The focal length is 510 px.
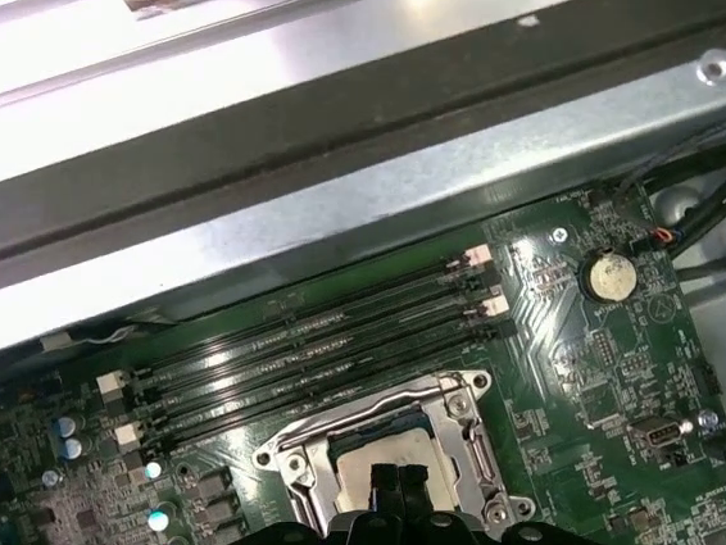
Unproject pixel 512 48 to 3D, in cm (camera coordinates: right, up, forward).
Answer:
(1.8, 2.8, 6.3)

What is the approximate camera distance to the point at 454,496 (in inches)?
7.82

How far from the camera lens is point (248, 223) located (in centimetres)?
6.2

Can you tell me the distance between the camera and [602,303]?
0.701 ft

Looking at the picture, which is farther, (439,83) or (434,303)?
(434,303)

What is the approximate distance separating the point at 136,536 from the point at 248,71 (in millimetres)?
209

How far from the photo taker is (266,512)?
20.2 centimetres

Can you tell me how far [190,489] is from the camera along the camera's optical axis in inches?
7.93

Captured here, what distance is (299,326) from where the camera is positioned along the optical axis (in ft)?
0.68

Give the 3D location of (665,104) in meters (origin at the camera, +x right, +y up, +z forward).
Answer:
(0.039, 0.022, 0.065)

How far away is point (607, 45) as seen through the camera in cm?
6.4

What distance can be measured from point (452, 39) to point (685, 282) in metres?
0.22

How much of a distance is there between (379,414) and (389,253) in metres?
0.07

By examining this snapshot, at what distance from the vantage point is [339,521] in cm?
11.9

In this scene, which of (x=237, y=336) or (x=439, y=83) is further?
(x=237, y=336)

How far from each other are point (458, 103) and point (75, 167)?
0.05m

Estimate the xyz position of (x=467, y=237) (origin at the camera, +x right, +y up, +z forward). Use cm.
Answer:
(4.4, 1.4, 21.4)

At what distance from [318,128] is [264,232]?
14mm

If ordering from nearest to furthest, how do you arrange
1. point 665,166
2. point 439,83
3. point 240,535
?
point 439,83 → point 240,535 → point 665,166

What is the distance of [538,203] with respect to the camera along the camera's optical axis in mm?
217

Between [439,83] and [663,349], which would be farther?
[663,349]

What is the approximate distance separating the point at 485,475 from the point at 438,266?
0.283ft

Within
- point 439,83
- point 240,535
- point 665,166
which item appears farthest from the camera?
point 665,166
